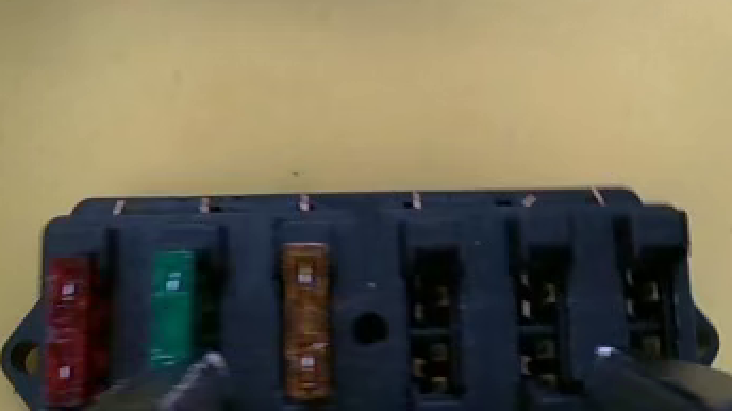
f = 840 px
[request] real length of the red fuse located at x=75, y=360 (cm)? No need to be exact.
[reply] about 2 cm
[request] Between the red fuse located at x=75, y=360 and the green fuse located at x=175, y=267, how far is it (cm)? No need to be exact.
[reply] about 2 cm
[request] Estimate how far from the lens the green fuse located at x=175, y=267 is. (in cm) No need to be exact.
[reply] about 11 cm
[request] What's the camera depth reading for the red fuse located at x=75, y=360 (cm)? No need to be exact.
[reply] about 11 cm
